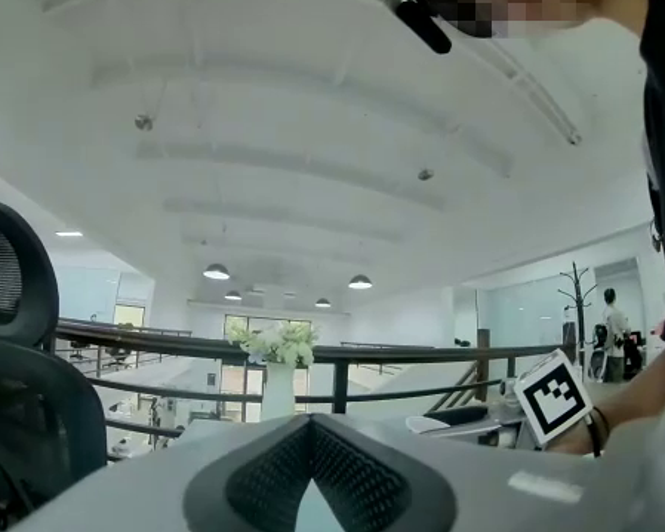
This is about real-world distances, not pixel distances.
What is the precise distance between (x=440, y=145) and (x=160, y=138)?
397.1 cm

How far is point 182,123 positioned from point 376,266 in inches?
221.37

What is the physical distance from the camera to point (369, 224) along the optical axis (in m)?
5.052

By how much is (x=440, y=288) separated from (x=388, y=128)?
10.392 feet

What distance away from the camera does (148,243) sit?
4.059m

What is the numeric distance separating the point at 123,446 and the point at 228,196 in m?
5.666

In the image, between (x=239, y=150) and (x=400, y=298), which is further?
(x=400, y=298)

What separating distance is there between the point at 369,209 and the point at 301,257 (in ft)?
8.042

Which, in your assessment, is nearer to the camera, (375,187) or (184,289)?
(375,187)

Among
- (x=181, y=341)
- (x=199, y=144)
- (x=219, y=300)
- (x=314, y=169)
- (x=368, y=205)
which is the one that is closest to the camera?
(x=181, y=341)

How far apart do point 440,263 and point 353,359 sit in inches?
160.57

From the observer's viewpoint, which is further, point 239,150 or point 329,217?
point 329,217

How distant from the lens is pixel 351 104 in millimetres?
2479

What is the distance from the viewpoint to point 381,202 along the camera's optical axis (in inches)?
171.03

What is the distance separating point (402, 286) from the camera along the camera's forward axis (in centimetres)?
543.3

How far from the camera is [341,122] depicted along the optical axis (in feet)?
9.067

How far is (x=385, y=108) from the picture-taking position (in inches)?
98.08

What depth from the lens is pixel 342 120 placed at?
2739mm

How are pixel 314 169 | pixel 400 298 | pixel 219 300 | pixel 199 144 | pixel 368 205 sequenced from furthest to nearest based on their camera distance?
pixel 219 300 > pixel 400 298 > pixel 368 205 > pixel 314 169 > pixel 199 144

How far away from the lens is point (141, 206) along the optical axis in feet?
11.883

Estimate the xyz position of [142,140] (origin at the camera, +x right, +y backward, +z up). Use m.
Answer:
(-2.675, -2.495, 2.001)

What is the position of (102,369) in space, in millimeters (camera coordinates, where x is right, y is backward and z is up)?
(-4192, -2560, -1721)

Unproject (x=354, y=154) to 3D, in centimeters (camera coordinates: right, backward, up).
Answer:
(34.9, -330.8, 167.6)
